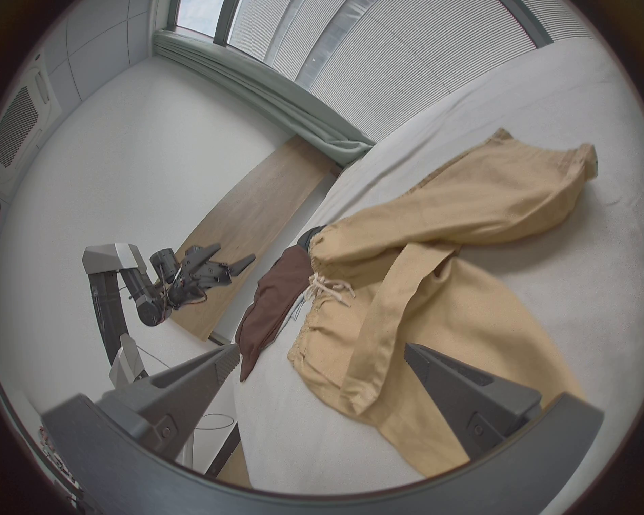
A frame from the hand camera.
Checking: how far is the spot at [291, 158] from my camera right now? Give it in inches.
44.8 in or so.

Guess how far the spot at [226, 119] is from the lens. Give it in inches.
Approximately 39.3 in.

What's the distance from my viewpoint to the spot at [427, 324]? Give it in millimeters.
The spot at [427, 324] sits about 138 mm away.

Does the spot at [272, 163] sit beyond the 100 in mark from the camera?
no

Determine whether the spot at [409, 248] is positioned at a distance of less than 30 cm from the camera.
yes

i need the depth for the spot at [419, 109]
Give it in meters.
0.747 m.

